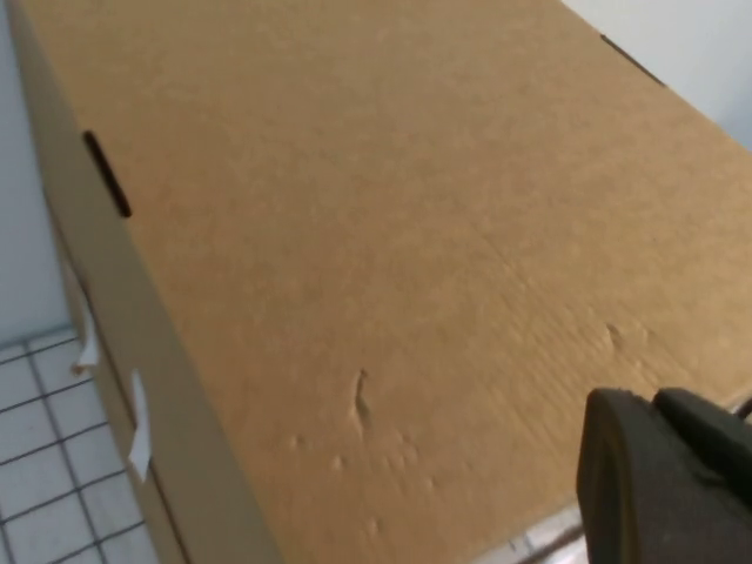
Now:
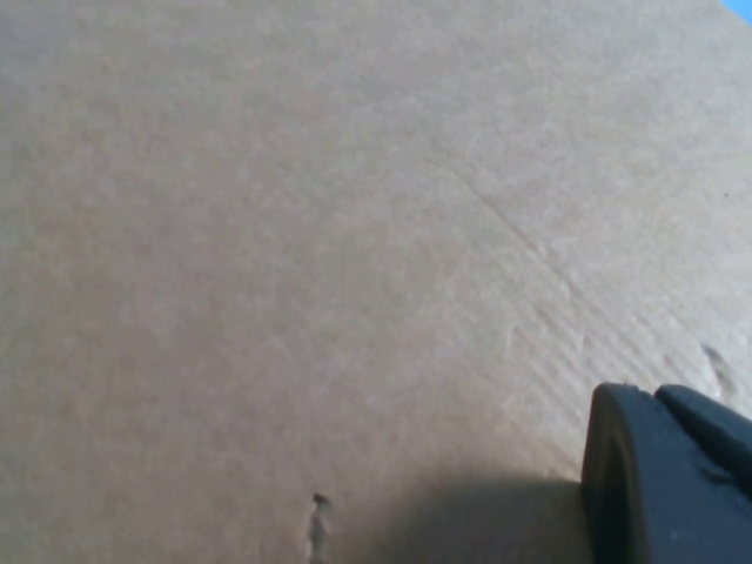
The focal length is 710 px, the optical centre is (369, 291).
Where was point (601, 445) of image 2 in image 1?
on the gripper
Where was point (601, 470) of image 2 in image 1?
on the gripper
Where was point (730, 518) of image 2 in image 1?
on the gripper
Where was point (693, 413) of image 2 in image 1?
on the gripper
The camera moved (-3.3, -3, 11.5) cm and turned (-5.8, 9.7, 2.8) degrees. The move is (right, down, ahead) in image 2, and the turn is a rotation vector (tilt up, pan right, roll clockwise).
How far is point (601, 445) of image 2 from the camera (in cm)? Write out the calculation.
Match in image 1: it moves with the camera, so can't triangulate
Estimated depth ≈ 10.8 cm
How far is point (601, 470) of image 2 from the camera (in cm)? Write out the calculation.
Match in image 1: it moves with the camera, so can't triangulate
Estimated depth ≈ 10.9 cm
